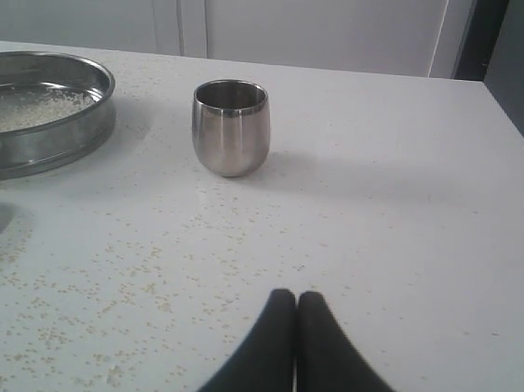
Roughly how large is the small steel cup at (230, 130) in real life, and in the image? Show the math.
True size ≈ 9.8 cm
Edges: (230, 80), (230, 176)
Size in pixels = 176 - 80 = 96 px
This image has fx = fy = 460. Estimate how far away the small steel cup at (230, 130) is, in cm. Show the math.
Distance = focal length * true size / size in pixels = 460 * 9.8 / 96 = 47.0 cm
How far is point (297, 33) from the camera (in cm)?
102.6
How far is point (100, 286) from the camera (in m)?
0.34
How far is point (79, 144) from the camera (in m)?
0.46
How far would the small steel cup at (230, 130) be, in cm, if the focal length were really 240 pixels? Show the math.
Distance = focal length * true size / size in pixels = 240 * 9.8 / 96 = 24.5 cm
